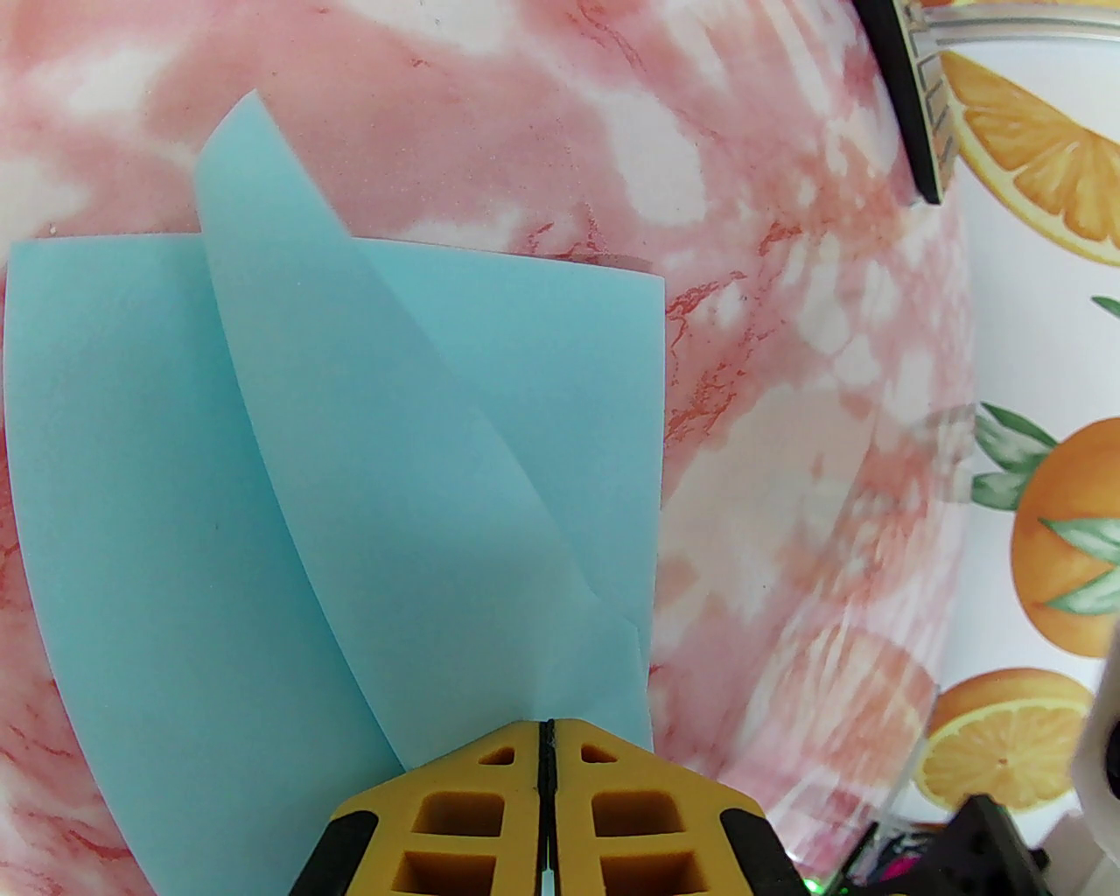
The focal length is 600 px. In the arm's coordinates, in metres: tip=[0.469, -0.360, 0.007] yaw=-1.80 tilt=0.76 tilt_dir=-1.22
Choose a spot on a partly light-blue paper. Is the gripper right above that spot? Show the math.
Partly light-blue paper: at (417, 536)
Going straight down, the gripper lands at: (511, 724)
Error right in the picture ≈ -0.018 m
Error up in the picture ≈ 0.036 m
Picture right, in the arm's axes = (cos(yaw), sin(yaw)) = (cos(-1.80), sin(-1.80)) = (-0.227, -0.974)
Picture up, in the arm's axes = (-sin(yaw), cos(yaw)) = (0.974, -0.227)
Move = error right · picture right + error up · picture up = -0.018 · (-0.227, -0.974) + 0.036 · (0.974, -0.227) = (0.039, 0.009) m
New position = tip + move = (0.469, -0.360) + (0.039, 0.009) = (0.508, -0.351) m
Length of the move = √(0.039² + 0.009²) = 0.040 m
Lined up (within 0.02 m)? 0.040 ≥ 0.02, so no
